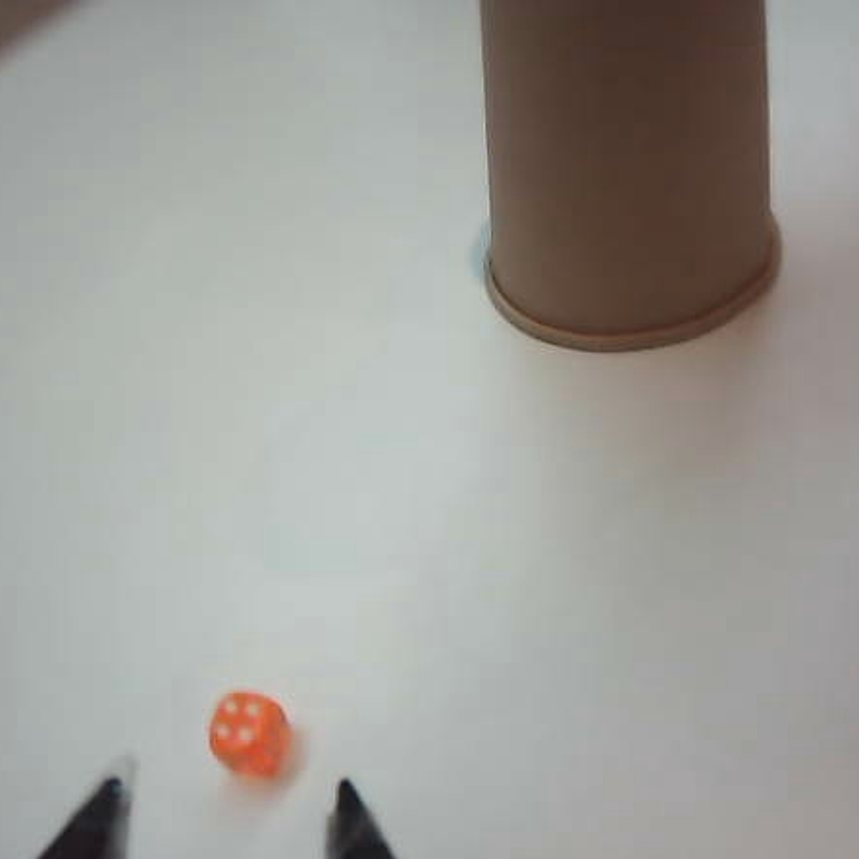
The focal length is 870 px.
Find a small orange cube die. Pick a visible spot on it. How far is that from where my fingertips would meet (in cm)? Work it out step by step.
Where the fingertips would meet: pixel (225, 815), depth: about 9.5 cm
Small orange cube die: pixel (249, 730), depth: about 16.2 cm
Ahead = object depth - fingertip depth = 16.2 - 9.5 = 6.7 cm
Right of the fingertips: about -0.2 cm
Down from the fingertips: about 1.1 cm
Distance = sqrt(ahead^2 + right^2 + down^2) = sqrt(6.7^2 + (-0.2)^2 + 1.1^2) = 6.8 cm
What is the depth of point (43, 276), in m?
0.311
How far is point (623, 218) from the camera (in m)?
0.189
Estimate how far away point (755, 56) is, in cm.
17.6
